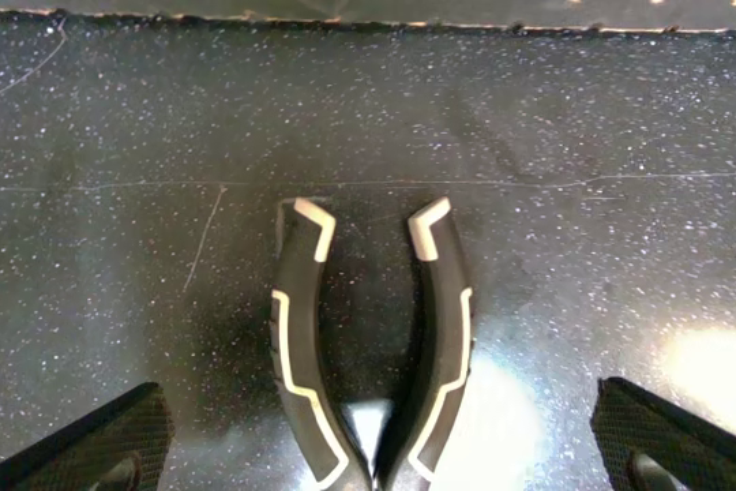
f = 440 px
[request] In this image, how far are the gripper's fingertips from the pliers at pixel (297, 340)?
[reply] 3.0 cm
